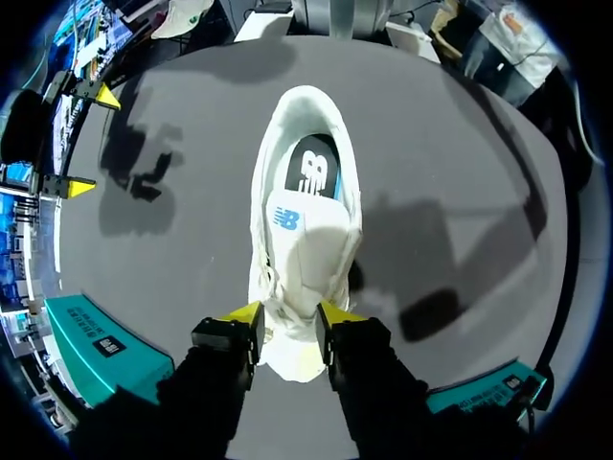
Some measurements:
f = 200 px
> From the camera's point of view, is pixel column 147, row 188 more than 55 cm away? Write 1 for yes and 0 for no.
0
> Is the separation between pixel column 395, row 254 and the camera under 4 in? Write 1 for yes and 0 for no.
0
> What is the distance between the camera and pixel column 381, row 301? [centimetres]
22.5 cm.
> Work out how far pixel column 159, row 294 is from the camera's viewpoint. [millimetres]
252 mm.
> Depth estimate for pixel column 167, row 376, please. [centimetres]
21.6 cm.
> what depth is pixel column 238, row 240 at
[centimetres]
24.5 cm.
